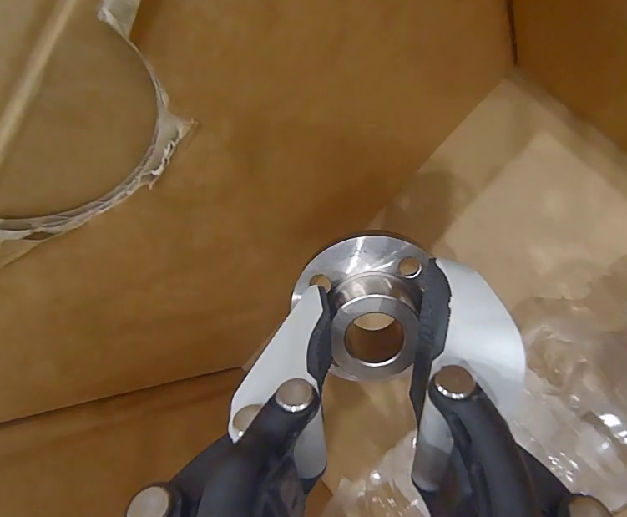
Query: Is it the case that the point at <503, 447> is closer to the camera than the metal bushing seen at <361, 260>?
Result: Yes
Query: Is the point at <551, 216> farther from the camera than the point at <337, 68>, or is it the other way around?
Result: The point at <551, 216>
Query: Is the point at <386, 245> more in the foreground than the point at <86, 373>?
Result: Yes
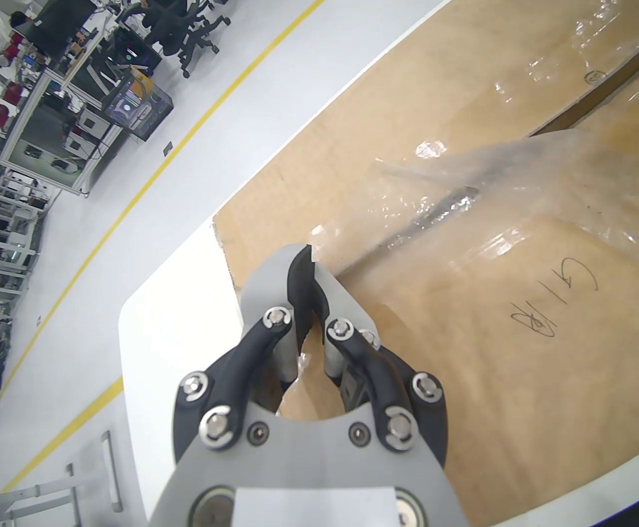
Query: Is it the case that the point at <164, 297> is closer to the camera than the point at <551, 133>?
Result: No
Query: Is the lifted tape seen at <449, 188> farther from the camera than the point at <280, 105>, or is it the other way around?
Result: The point at <280, 105>
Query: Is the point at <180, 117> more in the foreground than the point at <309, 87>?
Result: No
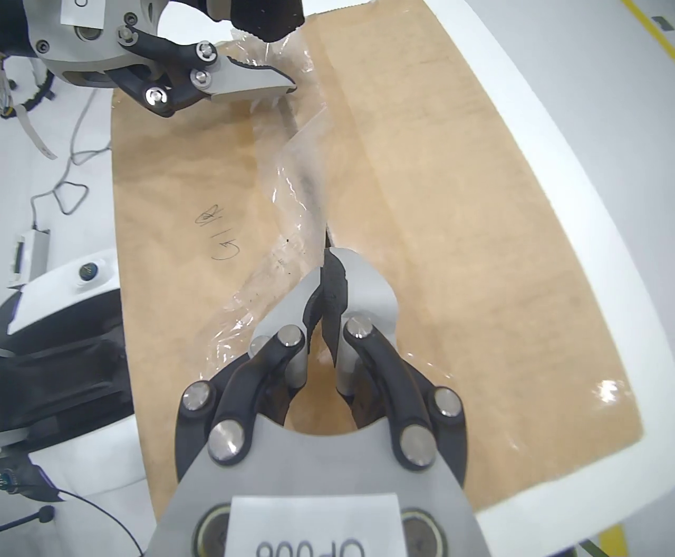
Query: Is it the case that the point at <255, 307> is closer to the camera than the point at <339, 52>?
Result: Yes
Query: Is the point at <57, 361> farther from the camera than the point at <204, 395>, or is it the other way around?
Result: The point at <57, 361>
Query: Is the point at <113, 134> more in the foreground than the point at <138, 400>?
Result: No
